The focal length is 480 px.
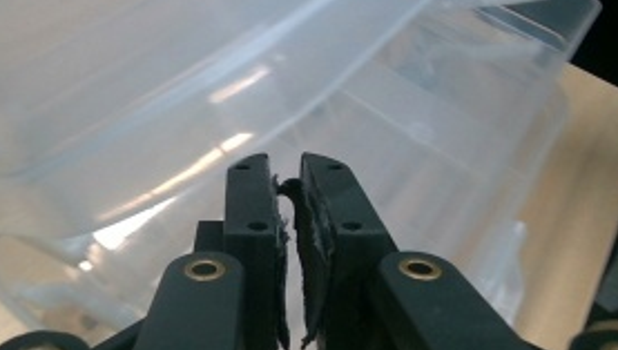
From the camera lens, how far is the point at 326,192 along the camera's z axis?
10.0 cm

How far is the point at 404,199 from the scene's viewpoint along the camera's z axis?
383mm

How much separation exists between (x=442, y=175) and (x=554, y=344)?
0.475 feet

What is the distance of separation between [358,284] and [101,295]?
24.3 centimetres

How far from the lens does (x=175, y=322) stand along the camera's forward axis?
0.064 metres

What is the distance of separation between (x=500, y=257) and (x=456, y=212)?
14.6 centimetres

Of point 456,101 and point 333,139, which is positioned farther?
point 456,101

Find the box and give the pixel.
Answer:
[257, 103]

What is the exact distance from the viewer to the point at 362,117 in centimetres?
42.7

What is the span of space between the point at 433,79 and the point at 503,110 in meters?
0.070

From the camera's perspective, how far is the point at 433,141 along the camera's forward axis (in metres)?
0.432

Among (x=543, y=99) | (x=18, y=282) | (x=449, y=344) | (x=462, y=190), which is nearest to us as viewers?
(x=449, y=344)

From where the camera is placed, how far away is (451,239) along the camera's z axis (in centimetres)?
36.9

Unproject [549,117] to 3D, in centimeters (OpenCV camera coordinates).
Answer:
(22.7, -5.4, 49.4)

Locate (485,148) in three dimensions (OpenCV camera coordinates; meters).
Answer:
(0.151, -0.022, 0.443)

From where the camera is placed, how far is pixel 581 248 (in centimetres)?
39.8

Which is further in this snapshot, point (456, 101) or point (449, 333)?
point (456, 101)

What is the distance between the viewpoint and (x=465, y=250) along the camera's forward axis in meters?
0.365
